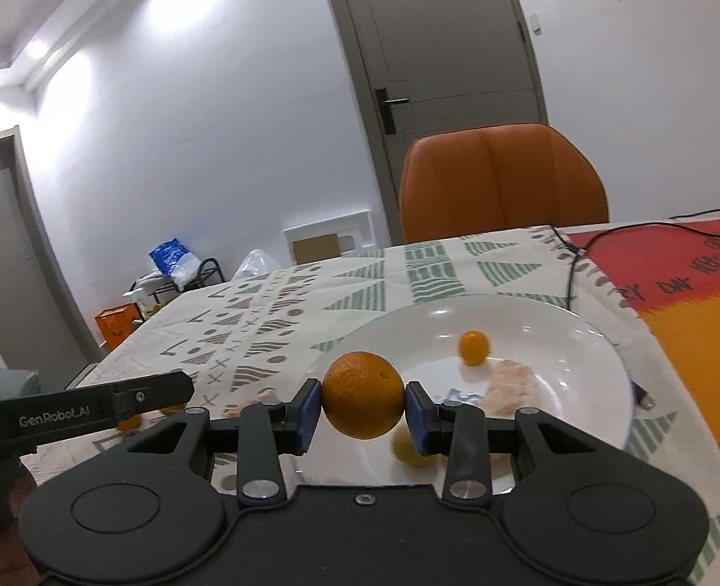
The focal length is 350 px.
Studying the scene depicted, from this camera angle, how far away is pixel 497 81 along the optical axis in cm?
136.2

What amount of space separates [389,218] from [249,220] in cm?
75.5

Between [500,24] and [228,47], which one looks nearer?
[500,24]

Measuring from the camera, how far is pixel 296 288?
19.23 inches

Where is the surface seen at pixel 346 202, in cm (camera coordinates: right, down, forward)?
(-6.8, -45.5, 173.3)

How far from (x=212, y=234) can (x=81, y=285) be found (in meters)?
1.378

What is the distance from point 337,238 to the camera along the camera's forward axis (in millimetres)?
1773

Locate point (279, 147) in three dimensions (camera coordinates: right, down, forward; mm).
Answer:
(-407, -733, 1645)

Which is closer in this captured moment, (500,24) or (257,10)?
(500,24)

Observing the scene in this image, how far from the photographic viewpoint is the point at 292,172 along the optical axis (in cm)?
169.7

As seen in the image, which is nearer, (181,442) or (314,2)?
(181,442)

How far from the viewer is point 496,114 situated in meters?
1.436

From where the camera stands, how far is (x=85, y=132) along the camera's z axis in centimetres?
165.6

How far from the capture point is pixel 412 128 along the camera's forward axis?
1530 mm

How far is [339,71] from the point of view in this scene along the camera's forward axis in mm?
1447

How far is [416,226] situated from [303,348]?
0.428 m

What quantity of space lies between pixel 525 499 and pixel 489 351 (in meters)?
0.207
